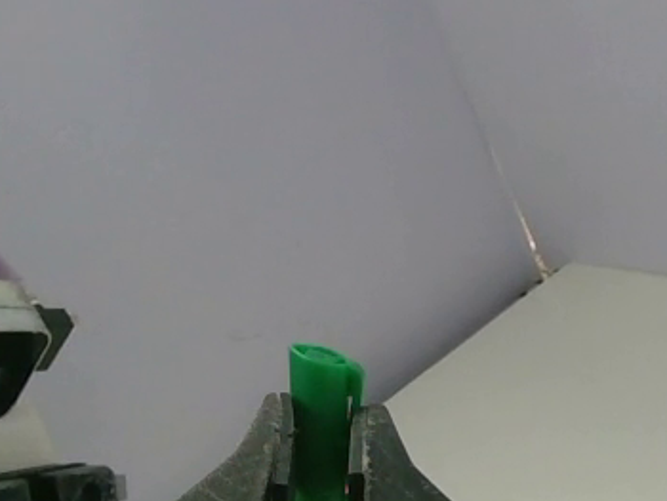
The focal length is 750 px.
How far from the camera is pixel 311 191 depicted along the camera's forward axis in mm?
831

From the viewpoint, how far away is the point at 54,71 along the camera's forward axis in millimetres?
709

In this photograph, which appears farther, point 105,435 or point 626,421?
point 105,435

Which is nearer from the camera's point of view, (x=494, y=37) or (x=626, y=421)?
(x=626, y=421)

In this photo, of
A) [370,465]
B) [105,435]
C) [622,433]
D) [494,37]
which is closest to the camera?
[370,465]

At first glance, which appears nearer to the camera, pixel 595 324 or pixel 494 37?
pixel 595 324

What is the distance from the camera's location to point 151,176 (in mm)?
755

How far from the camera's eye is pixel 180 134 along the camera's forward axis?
0.763 m

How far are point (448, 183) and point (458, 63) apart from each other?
14.0cm

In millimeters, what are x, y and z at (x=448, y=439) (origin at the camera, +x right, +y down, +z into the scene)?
(112, 184, 713)

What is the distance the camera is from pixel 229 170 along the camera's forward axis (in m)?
0.789

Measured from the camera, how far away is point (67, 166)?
2.362 feet

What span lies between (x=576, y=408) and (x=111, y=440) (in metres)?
0.461

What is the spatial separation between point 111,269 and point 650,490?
0.526 m

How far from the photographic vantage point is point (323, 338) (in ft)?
2.798

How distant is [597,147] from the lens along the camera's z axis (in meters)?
0.784

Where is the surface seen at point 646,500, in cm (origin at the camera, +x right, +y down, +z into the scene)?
(23.4, 18.5, 53.2)

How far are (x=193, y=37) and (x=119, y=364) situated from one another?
0.332 m

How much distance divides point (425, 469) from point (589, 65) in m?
0.419

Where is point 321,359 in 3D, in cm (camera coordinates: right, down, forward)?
(-0.2, 2.1, 14.3)

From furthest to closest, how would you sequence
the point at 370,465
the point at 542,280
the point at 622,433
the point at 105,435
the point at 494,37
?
the point at 542,280 → the point at 494,37 → the point at 105,435 → the point at 622,433 → the point at 370,465

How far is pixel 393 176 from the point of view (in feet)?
2.867

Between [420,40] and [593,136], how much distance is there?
0.748 ft
